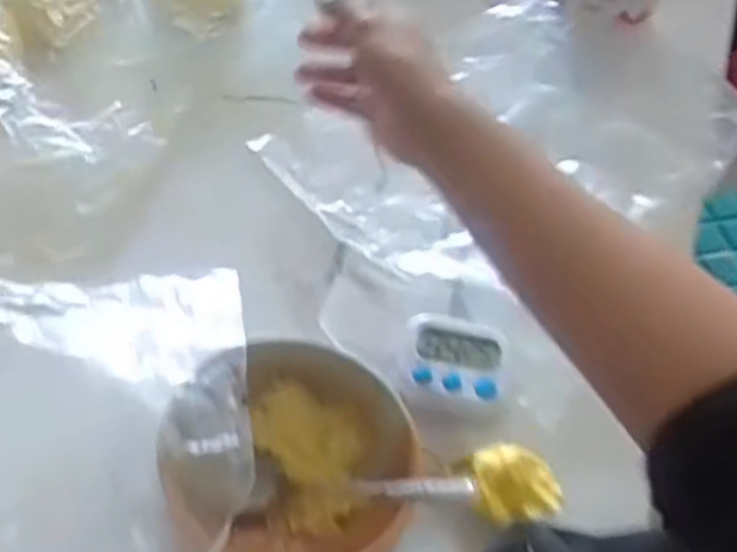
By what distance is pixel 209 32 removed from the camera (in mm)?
687

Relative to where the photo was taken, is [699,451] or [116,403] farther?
[116,403]

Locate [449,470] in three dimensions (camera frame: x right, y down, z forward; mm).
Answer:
(45, 111, 534)

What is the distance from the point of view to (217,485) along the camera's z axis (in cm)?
43.8

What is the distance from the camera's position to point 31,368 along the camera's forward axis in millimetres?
476

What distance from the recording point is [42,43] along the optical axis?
64.3 centimetres

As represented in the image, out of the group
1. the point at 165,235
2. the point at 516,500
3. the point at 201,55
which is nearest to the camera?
the point at 516,500

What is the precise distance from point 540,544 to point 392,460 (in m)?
0.09

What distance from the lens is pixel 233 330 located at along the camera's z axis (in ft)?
1.65

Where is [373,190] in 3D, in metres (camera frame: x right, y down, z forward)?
(0.002, -0.060, 0.659)

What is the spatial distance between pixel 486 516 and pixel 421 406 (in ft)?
0.24

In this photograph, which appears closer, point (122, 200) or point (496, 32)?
point (122, 200)

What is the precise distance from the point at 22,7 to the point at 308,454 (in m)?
0.40

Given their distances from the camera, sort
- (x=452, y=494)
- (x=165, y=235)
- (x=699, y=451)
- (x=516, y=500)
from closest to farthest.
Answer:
(x=699, y=451) → (x=452, y=494) → (x=516, y=500) → (x=165, y=235)

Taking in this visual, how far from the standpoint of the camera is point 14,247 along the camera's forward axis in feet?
1.85

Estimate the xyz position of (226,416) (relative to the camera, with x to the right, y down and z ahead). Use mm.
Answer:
(-72, 71, 457)

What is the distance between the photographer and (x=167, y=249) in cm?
59.8

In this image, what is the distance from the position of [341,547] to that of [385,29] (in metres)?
0.27

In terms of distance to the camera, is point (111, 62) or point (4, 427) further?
point (111, 62)

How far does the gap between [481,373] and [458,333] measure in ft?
0.10

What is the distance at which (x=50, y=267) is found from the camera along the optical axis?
22.25 inches

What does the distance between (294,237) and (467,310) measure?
125mm

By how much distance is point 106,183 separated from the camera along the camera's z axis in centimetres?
60.9
